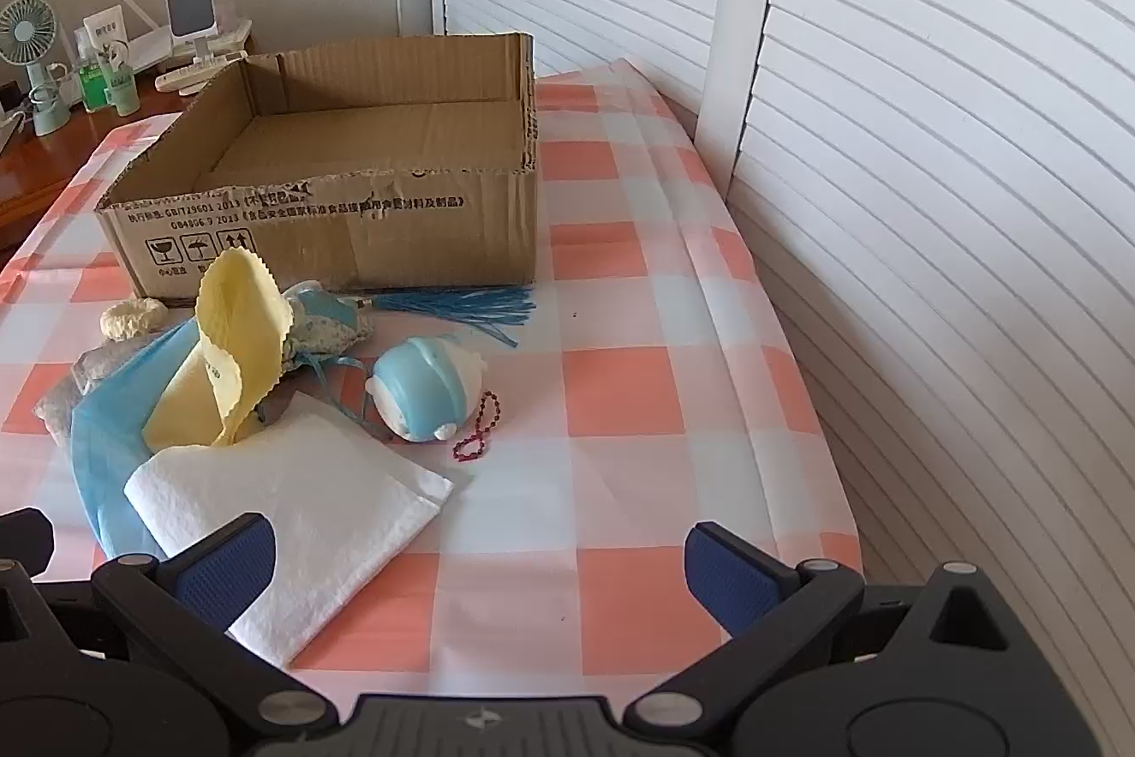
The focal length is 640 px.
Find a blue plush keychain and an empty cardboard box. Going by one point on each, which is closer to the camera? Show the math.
Blue plush keychain: at (427, 396), depth ≈ 26.9 cm
Empty cardboard box: at (333, 233), depth ≈ 32.8 cm
Comparison: 26.9 < 32.8
Closer to the camera: blue plush keychain
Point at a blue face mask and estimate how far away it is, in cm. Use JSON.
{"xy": [110, 439], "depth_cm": 25.4}
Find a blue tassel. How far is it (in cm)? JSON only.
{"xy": [453, 306], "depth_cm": 35.5}
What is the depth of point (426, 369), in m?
0.27
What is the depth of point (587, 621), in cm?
22.8
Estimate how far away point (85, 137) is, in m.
0.69
